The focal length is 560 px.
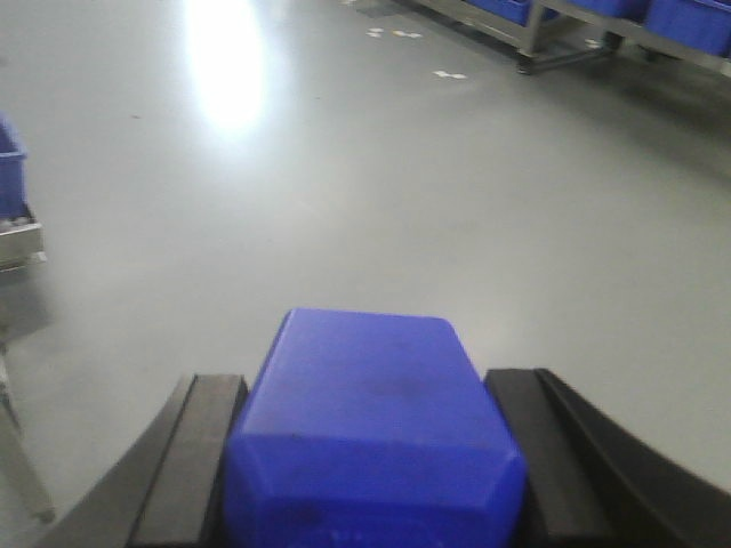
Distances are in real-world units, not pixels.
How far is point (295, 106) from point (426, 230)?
33.93 inches

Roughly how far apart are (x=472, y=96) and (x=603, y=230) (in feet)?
3.029

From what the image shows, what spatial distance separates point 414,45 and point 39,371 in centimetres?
225.2

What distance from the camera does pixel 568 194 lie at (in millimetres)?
1974

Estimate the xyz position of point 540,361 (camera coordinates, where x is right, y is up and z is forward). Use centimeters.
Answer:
(43.9, -25.9, 141.9)

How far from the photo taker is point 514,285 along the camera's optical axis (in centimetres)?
163.1

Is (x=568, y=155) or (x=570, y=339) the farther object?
(x=568, y=155)

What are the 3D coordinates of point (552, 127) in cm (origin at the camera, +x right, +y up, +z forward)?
(76.1, 53.0, 231.2)

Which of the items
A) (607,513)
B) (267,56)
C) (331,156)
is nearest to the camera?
(607,513)

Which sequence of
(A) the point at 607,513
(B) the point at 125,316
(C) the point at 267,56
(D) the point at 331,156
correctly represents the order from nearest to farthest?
(A) the point at 607,513 < (B) the point at 125,316 < (D) the point at 331,156 < (C) the point at 267,56

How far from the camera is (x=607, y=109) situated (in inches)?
97.19

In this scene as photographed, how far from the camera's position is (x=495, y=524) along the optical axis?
0.079m

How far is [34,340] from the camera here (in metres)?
1.325

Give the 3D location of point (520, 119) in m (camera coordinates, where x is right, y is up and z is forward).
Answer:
(0.639, 0.569, 2.336)

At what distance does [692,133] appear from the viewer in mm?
2362

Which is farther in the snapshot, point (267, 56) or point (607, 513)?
point (267, 56)

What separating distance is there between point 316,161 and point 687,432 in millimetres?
1357

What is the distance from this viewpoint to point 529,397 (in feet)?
0.350

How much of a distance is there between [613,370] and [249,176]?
1239 millimetres

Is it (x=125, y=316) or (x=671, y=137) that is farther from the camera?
(x=671, y=137)

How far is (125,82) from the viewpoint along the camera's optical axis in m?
2.265

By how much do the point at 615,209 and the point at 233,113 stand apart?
1422mm

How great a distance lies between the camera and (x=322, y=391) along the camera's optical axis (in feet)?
0.323
